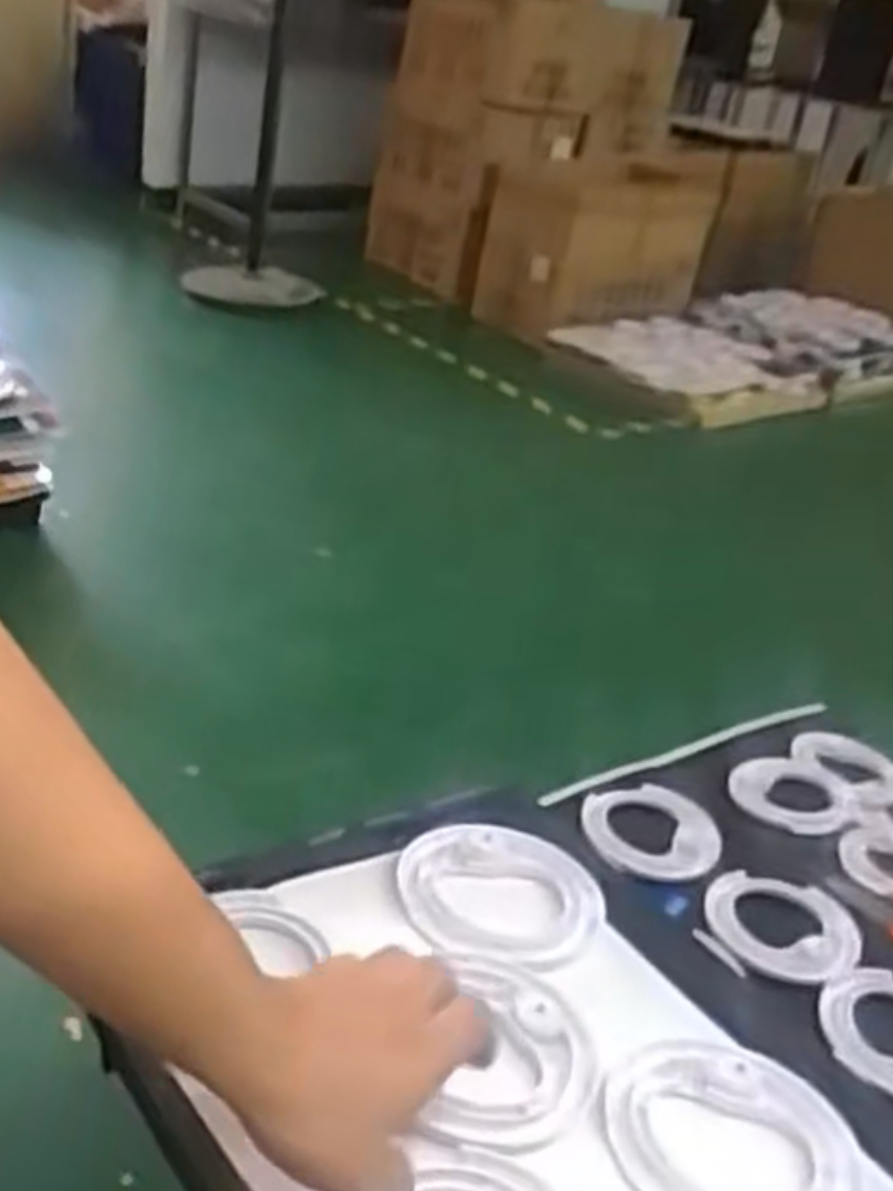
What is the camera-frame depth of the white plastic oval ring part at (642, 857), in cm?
125.5
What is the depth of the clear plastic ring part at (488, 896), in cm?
80.4
